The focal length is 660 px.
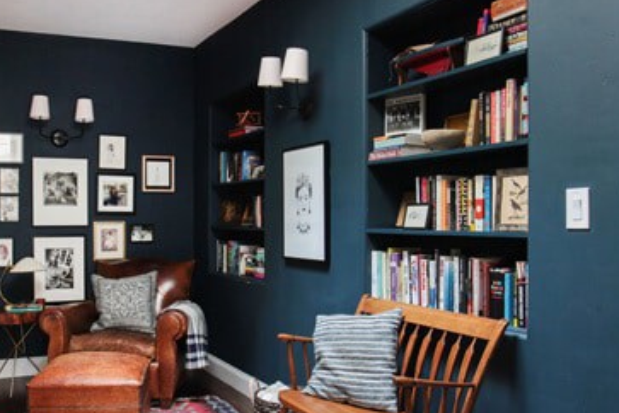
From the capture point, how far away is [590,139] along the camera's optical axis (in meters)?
2.20

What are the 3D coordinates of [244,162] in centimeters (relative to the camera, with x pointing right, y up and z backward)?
(-49, 32, -485)

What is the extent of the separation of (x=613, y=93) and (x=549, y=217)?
1.48 ft

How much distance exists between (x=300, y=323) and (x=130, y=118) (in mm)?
2503

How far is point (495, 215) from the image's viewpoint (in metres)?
2.68

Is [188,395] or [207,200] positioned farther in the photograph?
[207,200]

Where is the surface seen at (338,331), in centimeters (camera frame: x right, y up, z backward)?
(12, -54, -284)

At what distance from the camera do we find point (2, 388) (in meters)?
4.50

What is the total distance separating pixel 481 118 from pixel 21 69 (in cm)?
372

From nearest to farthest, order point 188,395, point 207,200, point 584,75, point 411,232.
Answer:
point 584,75
point 411,232
point 188,395
point 207,200

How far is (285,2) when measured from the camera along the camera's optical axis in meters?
4.04

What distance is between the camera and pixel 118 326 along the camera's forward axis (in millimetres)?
4302

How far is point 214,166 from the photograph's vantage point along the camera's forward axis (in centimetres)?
527

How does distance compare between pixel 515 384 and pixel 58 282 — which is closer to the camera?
pixel 515 384

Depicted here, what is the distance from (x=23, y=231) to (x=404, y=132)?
126 inches

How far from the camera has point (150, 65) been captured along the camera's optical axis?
5429mm

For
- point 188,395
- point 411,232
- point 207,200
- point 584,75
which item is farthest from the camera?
point 207,200

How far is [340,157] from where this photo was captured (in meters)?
3.45

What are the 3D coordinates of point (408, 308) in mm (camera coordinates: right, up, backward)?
(409, -430, -2819)

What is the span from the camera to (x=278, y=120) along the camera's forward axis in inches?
161

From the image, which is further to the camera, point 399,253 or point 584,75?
point 399,253

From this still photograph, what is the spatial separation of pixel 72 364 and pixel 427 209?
2044mm

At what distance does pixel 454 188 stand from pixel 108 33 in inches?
132
